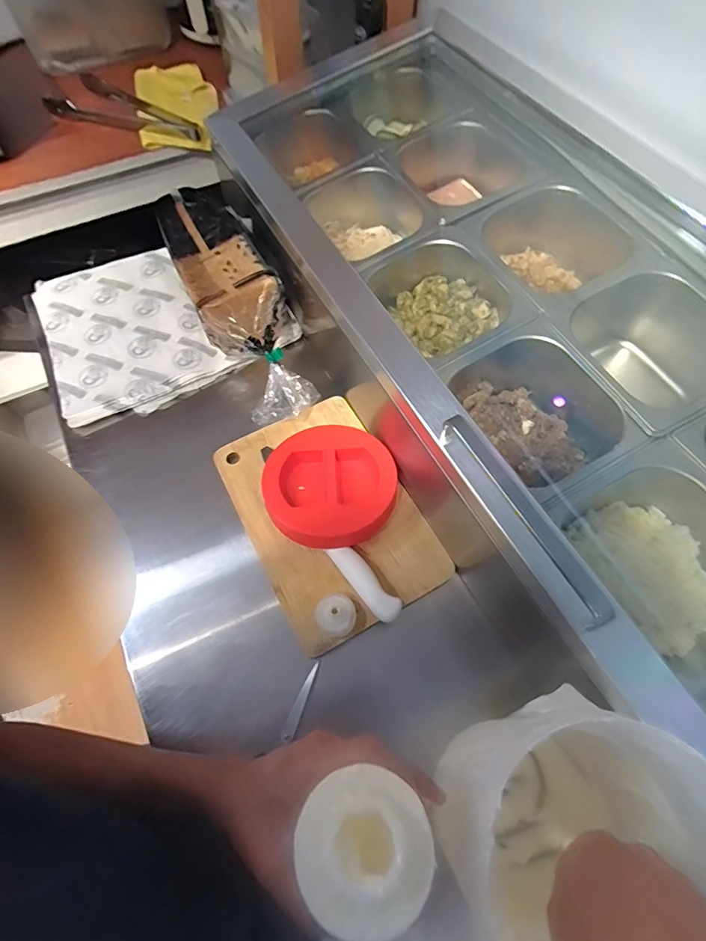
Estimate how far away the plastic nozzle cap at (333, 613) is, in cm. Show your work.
Edges: (337, 593), (337, 638)
Actual size ≈ 5.0 cm
Apparent size = 638 - 593 = 45 px
Focal length ≈ 450 px
Distance = focal length * actual size / apparent size = 450 * 5.0 / 45 = 50.0 cm
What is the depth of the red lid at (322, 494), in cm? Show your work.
Edges: (261, 487), (398, 487)
Actual size ≈ 17.1 cm
Apparent size = 398 - 261 = 137 px
Distance = focal length * actual size / apparent size = 450 * 17.1 / 137 = 56.2 cm
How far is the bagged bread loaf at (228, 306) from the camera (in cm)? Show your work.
Edges: (187, 188), (294, 416)
Actual size ≈ 37.3 cm
Apparent size = sqrt((294 - 187)^2 + (416 - 188)^2) = 252 px
Distance = focal length * actual size / apparent size = 450 * 37.3 / 252 = 66.6 cm
